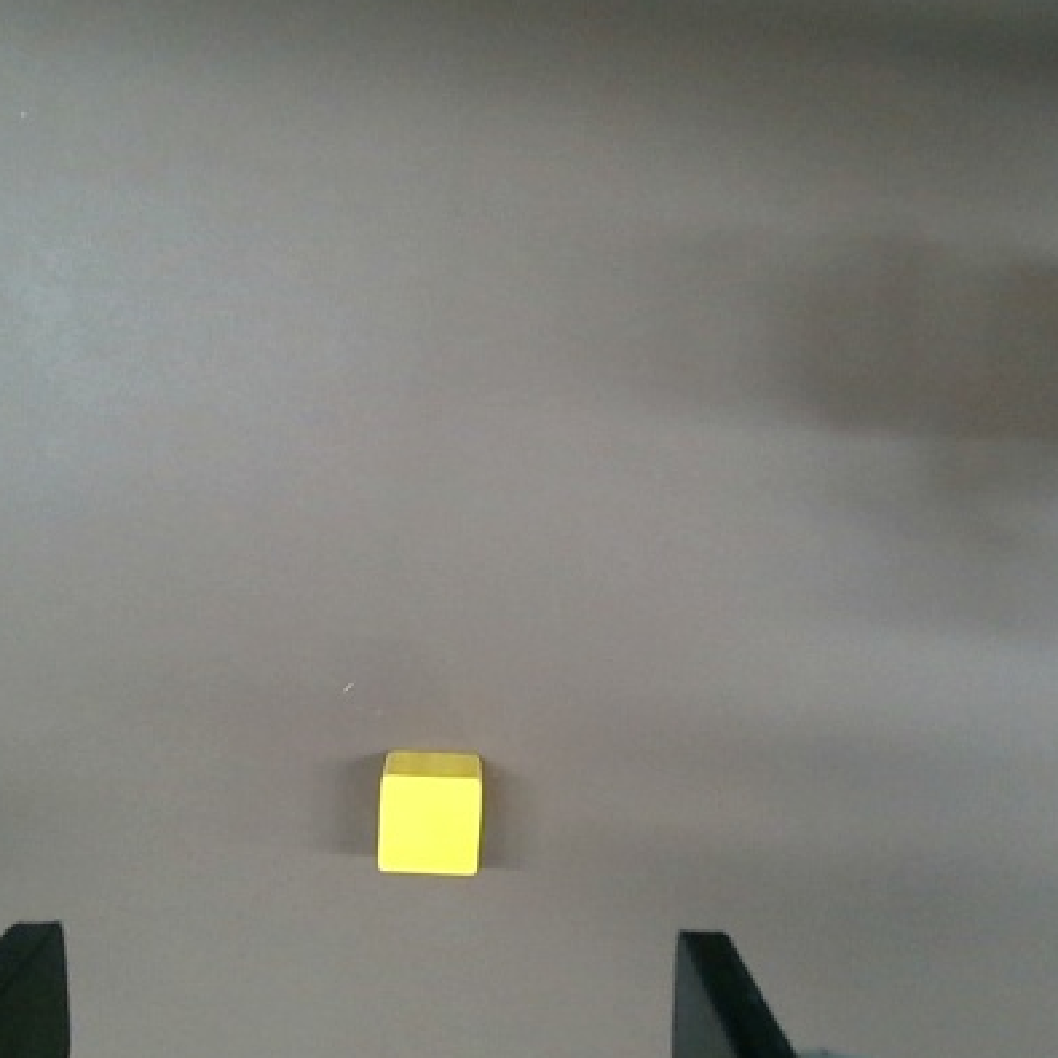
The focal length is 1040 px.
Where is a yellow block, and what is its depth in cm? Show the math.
Pixel: (432, 791)
Opposite edges: (428, 871), (433, 753)
Size in pixels = sqrt((433 - 428)**2 + (871 - 753)**2) = 118 px
Real size ~ 5.8 cm
Distance = focal length * real size / size in pixels = 1040 * 5.8 / 118 = 51.1 cm
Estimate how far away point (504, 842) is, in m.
0.560
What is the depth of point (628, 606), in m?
0.548
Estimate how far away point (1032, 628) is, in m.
0.546
